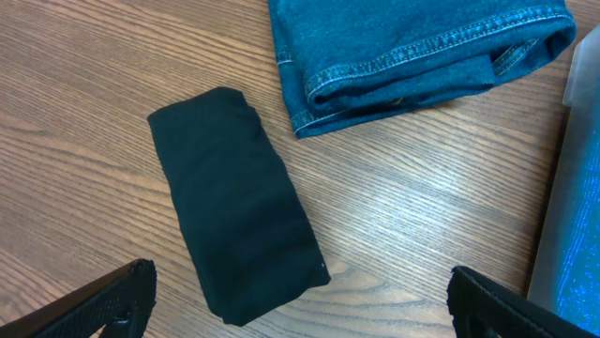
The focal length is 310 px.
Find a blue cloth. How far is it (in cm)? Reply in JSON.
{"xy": [380, 57], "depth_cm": 21.6}
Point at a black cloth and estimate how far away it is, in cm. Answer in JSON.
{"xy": [248, 236], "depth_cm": 23.8}
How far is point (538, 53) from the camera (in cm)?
24.2
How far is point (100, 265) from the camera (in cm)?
28.0
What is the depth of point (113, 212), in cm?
28.8
